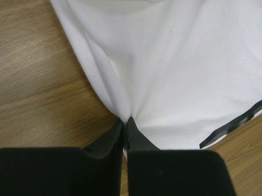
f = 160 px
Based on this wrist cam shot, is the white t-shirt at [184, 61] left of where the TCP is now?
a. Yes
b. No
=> b. No
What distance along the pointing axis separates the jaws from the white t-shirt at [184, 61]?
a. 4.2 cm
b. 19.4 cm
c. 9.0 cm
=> a. 4.2 cm
